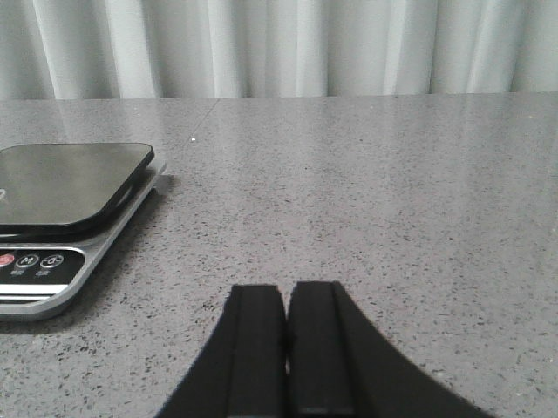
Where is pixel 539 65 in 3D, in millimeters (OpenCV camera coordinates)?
(399, -202, 656)

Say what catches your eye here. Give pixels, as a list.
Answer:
- scale (60, 187)

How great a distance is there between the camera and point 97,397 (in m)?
0.19

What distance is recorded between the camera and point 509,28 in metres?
0.62

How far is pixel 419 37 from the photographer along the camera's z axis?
0.65 m

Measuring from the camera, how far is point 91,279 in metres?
0.27

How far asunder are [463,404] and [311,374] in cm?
2.5

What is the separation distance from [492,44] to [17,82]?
0.76 m

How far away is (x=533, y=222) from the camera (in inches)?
12.29

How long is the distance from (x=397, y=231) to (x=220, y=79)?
46.8cm

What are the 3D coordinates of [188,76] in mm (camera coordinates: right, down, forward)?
(-145, -203, 712)

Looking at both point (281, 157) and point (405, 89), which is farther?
point (405, 89)

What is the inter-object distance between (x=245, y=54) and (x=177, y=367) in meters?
0.57

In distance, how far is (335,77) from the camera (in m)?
0.69

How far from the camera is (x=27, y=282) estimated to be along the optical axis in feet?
0.76

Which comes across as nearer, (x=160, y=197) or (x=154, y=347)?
(x=154, y=347)

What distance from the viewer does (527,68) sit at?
2.168 feet

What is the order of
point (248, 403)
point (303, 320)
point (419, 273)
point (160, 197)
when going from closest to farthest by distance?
point (248, 403), point (303, 320), point (419, 273), point (160, 197)
